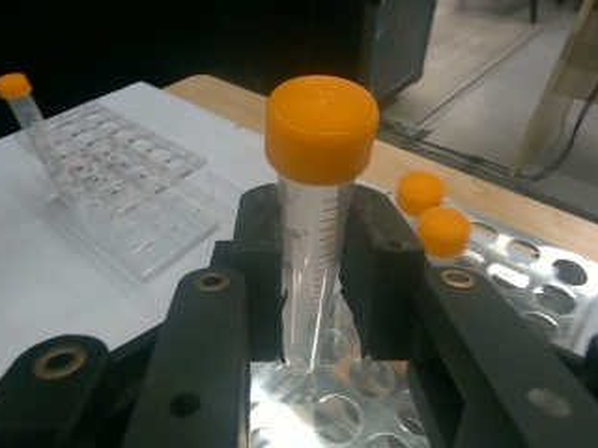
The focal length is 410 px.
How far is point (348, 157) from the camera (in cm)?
6.8
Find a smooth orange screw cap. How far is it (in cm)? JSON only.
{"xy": [322, 107], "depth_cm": 6.7}
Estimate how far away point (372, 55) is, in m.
1.535
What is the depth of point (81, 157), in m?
0.316
